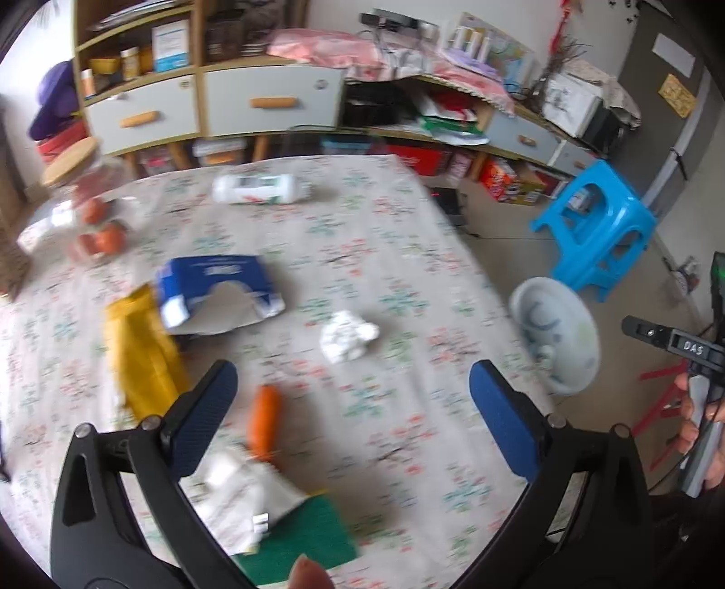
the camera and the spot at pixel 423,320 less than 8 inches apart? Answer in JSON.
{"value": false}
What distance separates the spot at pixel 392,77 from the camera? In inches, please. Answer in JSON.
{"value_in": 24.4}
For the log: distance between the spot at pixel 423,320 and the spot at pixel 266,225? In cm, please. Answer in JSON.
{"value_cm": 20.5}
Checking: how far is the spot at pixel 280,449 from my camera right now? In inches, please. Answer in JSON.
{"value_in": 7.3}
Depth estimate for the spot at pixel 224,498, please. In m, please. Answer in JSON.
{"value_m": 0.127}
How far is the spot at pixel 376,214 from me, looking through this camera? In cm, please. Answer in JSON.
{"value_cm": 35.2}
